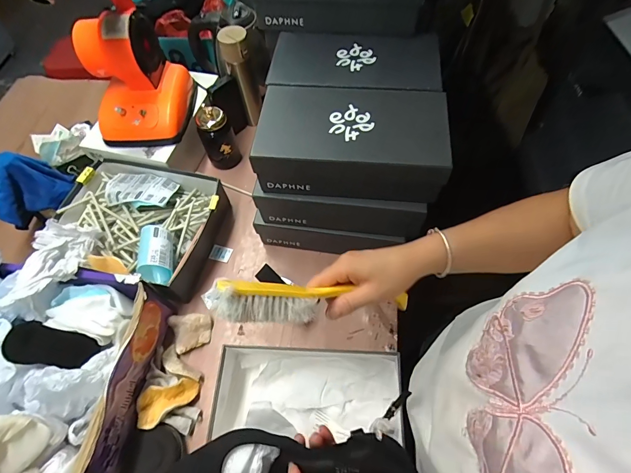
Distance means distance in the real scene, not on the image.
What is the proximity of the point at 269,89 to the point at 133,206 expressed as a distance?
0.398m

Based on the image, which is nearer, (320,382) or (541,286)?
(541,286)

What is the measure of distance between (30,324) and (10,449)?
7.12 inches

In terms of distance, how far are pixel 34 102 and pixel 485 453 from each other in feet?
4.386

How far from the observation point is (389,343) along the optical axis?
661 millimetres

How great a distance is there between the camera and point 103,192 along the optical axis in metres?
0.779

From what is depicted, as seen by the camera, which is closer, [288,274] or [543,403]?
[543,403]

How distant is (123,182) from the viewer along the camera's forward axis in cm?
77.4

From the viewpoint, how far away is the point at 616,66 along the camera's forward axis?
0.758m

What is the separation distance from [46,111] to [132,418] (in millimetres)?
945

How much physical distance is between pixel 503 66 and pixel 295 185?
68.9 centimetres

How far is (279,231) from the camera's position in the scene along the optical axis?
0.705 m

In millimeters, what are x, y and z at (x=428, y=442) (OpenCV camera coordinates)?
(128, 233, 396)

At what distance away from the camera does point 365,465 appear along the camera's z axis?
36.4 cm

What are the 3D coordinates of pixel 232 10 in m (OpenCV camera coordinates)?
(-0.186, -0.507, 0.787)

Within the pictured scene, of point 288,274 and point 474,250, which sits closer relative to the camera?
point 474,250

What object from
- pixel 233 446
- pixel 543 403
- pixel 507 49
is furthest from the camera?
pixel 507 49

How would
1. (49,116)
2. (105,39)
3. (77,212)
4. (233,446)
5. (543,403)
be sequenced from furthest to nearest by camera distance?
(49,116) → (77,212) → (105,39) → (233,446) → (543,403)

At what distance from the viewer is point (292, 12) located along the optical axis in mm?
627

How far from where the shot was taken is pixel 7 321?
56.4cm

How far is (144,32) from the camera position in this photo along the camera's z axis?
2.315 feet

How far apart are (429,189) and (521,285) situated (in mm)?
272

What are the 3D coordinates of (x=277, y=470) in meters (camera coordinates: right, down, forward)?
(-0.041, 0.253, 0.378)
